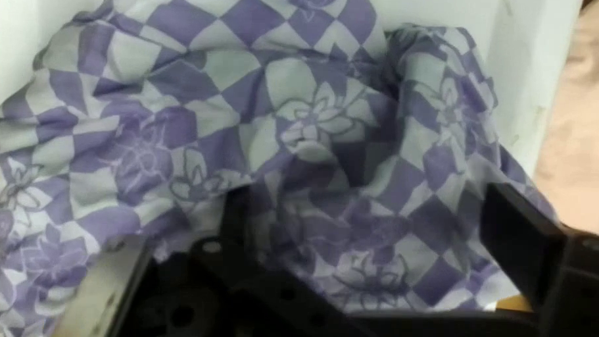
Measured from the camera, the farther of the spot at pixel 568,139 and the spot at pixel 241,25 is the spot at pixel 568,139.
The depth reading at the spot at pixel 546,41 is 24.2 cm.
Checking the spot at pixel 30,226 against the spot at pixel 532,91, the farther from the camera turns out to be the spot at pixel 532,91.
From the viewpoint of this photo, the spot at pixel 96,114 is 15.9 cm away.
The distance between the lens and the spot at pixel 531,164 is 26.5 cm.
